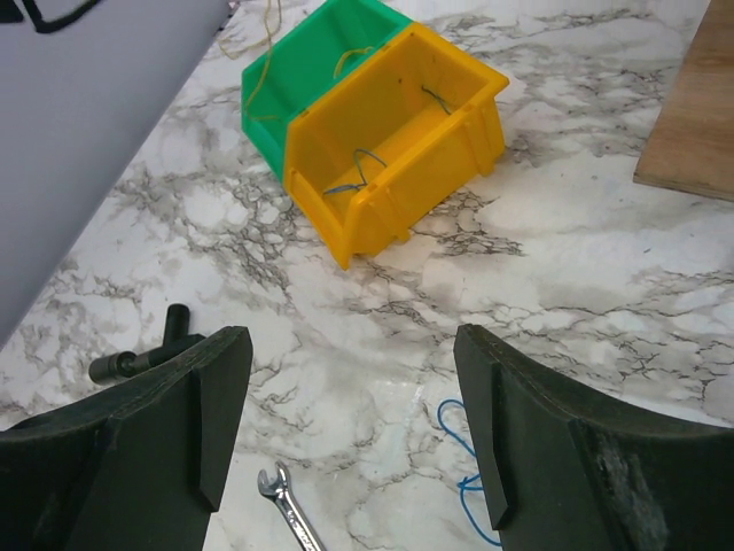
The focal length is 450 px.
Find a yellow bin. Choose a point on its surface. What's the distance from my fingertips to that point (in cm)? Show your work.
Where the fingertips would meet: pixel (351, 337), depth ~ 14.9 cm
Yellow bin: pixel (390, 139), depth ~ 43.3 cm
Forward = object depth - fingertip depth = 43.3 - 14.9 = 28.4 cm
Right of the fingertips ~ 2.6 cm
Down from the fingertips ~ -15.3 cm
Distance = sqrt(forward**2 + right**2 + down**2) = sqrt(28.4**2 + 2.6**2 + (-15.3)**2) = 32.4 cm
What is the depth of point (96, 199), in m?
0.650
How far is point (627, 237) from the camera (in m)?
0.313
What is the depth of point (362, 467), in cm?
31.5
